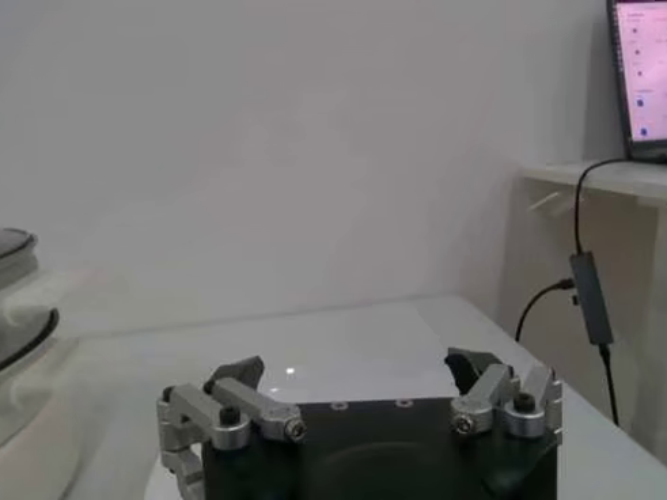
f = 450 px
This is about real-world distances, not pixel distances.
Let me check the distance from point (7,377) to point (46,372).
Answer:
approx. 0.03 metres
Of point (359,256) and point (7,377), which one is farther from the camera?
Answer:
point (359,256)
If I drew a straight line from point (459,291) to point (359,256), how long would it be?
Answer:
approx. 0.21 metres
